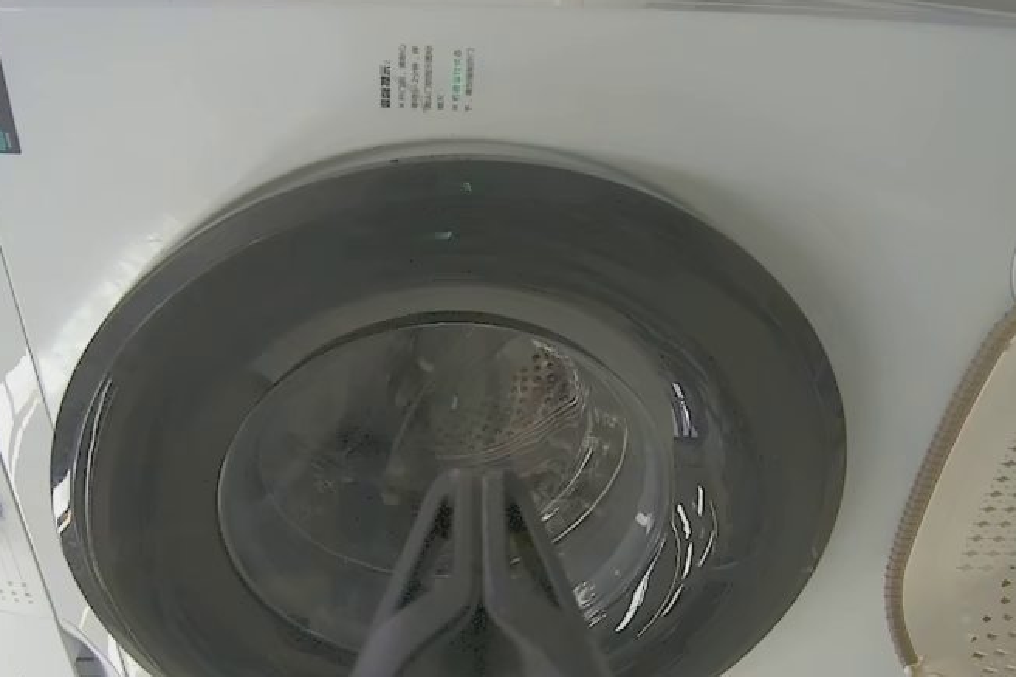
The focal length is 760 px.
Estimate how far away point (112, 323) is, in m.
0.354
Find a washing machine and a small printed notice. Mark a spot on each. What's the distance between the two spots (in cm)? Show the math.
Washing machine: pixel (284, 242), depth: about 33.9 cm
Small printed notice: pixel (422, 72), depth: about 35.4 cm
Difference across the image: about 10.2 cm
Depth difference = 35.4 - 33.9 = 1.5 cm
Distance = sqrt(difference across the image^2 + depth difference^2) = sqrt(10.2^2 + 1.5^2) = 10.3 cm
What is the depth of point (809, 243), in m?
0.404
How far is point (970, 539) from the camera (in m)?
0.488
